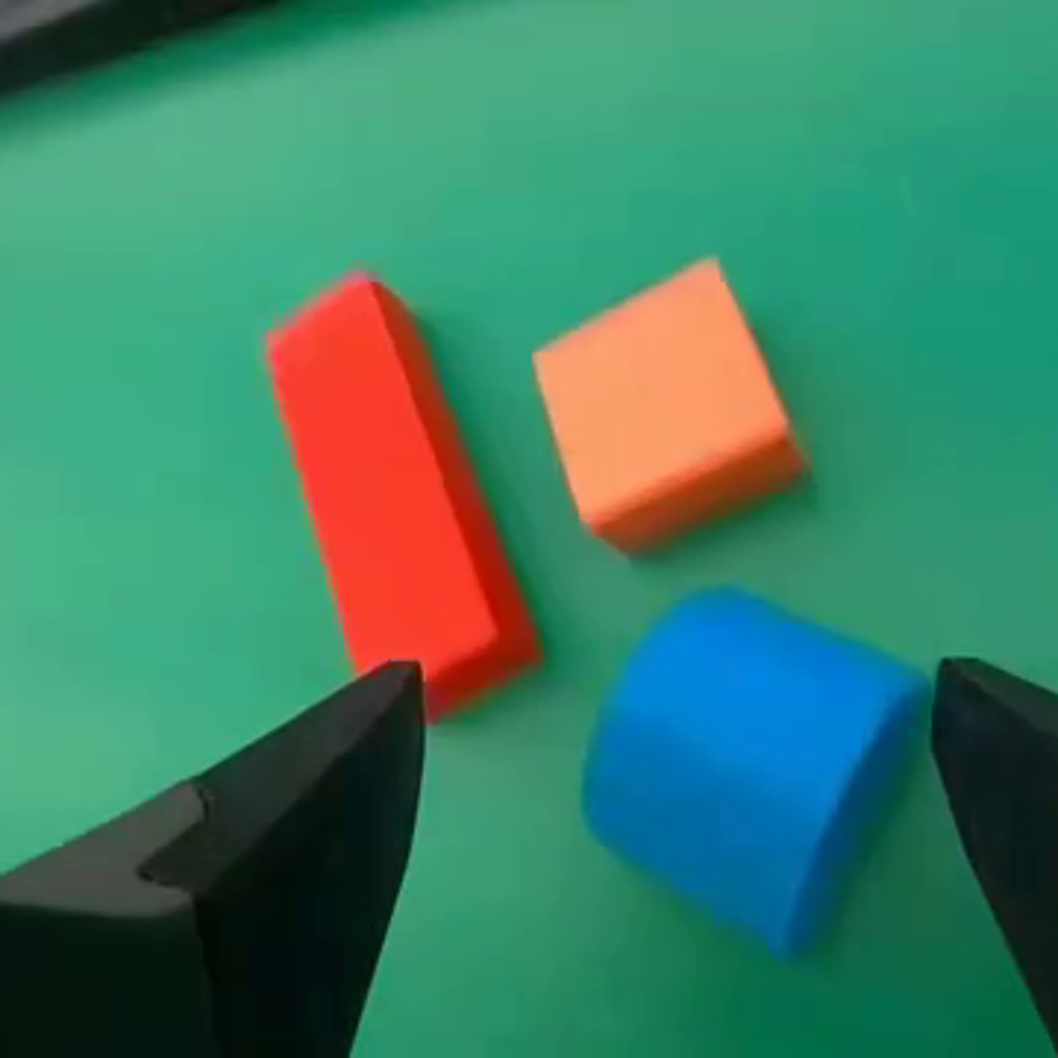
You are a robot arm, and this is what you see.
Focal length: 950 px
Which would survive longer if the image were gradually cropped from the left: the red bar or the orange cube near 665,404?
The orange cube
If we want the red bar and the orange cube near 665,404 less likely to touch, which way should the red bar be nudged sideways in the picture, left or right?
Left
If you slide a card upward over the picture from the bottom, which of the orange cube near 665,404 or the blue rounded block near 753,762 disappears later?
The orange cube
